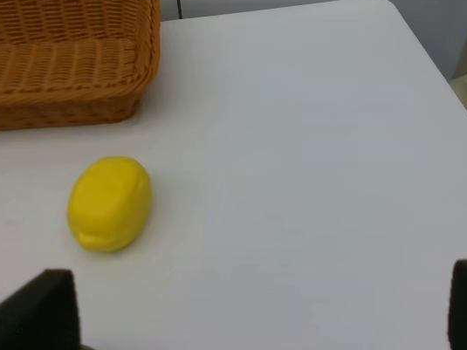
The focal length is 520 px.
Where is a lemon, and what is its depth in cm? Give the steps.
Location: (109, 204)
Edge pixels: (109, 157), (109, 250)
Span in pixels = 250 - 157 = 93 px
True span ≈ 7.8 cm
Distance = focal length · true span / span in pixels = 520 · 7.8 / 93 = 43.6 cm
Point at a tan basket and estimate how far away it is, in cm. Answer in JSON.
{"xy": [60, 56], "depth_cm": 62.0}
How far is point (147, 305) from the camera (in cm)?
39.9
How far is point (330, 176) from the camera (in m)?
0.49
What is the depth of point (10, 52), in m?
0.63
